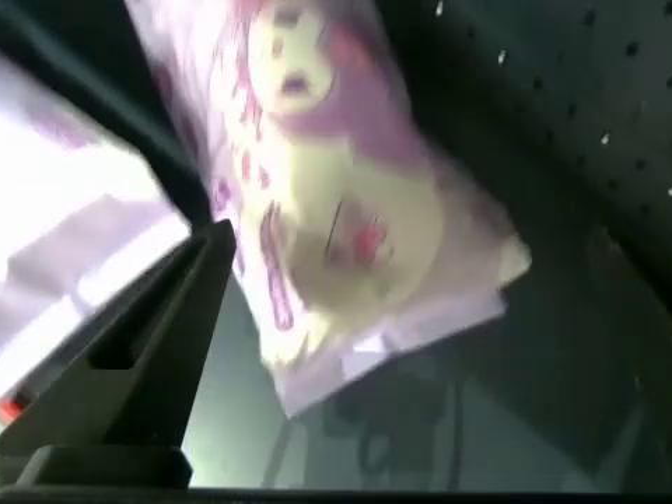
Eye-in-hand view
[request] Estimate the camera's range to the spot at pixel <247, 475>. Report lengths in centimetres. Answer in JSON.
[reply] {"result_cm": 20.7}
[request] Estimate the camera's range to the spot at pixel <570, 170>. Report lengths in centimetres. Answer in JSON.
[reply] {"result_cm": 27.3}
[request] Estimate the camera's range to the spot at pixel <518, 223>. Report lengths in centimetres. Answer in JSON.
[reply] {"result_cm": 26.2}
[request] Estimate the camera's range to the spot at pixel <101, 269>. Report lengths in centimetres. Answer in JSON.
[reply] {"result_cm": 18.5}
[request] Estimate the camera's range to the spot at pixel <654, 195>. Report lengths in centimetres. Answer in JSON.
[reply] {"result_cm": 24.7}
